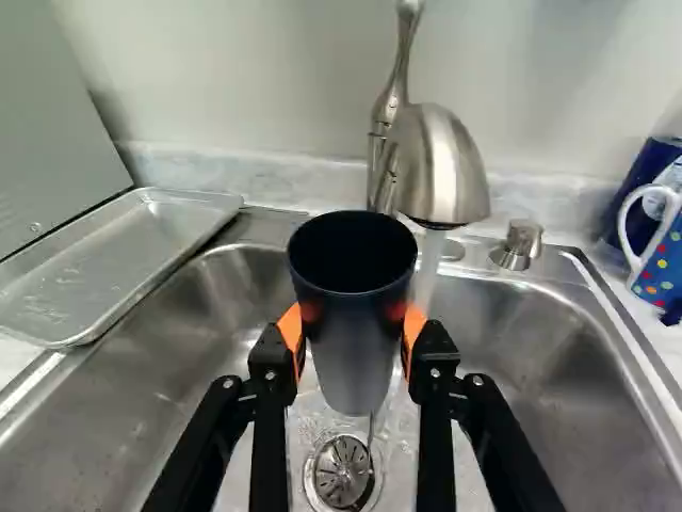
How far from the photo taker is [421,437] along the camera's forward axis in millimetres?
98

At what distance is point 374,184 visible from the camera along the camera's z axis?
0.327m

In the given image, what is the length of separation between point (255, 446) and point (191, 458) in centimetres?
2.2

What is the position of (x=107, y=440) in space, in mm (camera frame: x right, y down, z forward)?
(-277, 193, 279)

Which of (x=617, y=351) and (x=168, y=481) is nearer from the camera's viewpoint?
(x=168, y=481)

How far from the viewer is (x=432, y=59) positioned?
33.5 cm

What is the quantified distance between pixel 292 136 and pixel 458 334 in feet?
1.417

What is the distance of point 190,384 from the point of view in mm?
393

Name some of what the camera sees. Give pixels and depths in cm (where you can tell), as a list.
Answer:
- metal tray [108, 268]: 35.1 cm
- sink [544, 353]: 33.6 cm
- faucet [439, 176]: 13.3 cm
- drain strainer [343, 472]: 36.5 cm
- dotted mug [663, 257]

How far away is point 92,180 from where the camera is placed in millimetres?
415

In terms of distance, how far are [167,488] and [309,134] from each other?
1.510 feet

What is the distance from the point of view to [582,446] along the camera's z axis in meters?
0.268

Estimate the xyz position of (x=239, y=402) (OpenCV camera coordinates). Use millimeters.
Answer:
(-51, 61, 116)

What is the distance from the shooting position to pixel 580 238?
15.99 inches

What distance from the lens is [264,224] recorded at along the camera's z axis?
44.8 centimetres

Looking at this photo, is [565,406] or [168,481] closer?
[168,481]

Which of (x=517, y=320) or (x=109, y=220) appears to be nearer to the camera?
(x=517, y=320)

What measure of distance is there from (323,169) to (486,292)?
32.6cm
